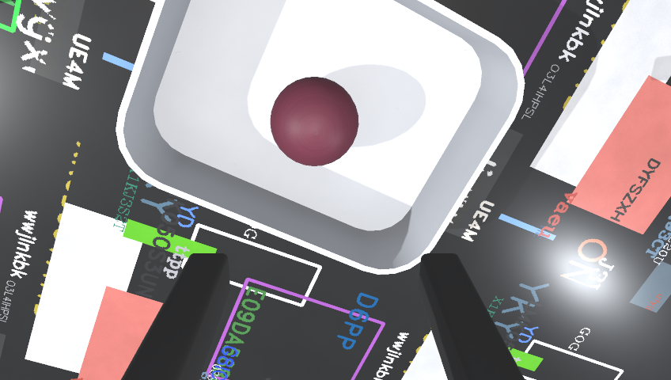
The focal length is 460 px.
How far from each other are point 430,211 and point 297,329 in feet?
0.570

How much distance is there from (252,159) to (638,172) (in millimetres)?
325

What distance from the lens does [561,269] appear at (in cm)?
42.3

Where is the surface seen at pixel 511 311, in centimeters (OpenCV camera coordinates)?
(16.7, 11.5, 43.7)

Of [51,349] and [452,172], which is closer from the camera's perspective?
[452,172]

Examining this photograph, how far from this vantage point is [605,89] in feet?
1.195

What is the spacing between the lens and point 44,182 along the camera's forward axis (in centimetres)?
36.0

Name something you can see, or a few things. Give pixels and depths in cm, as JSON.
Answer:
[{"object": "bin", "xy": [396, 82], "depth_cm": 34.8}, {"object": "ball", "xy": [314, 121], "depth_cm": 29.3}]

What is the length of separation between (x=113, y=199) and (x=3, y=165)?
0.083 m

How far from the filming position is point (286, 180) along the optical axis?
370 millimetres

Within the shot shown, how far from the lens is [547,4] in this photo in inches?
13.31

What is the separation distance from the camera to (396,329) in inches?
17.13

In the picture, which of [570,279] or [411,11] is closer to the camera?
[411,11]

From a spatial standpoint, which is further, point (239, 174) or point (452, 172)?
point (239, 174)

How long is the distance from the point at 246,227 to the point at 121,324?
0.149 metres

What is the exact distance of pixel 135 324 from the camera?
413 millimetres

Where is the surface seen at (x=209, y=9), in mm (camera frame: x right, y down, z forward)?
(-88, -126, 321)

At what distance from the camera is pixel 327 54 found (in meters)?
0.337
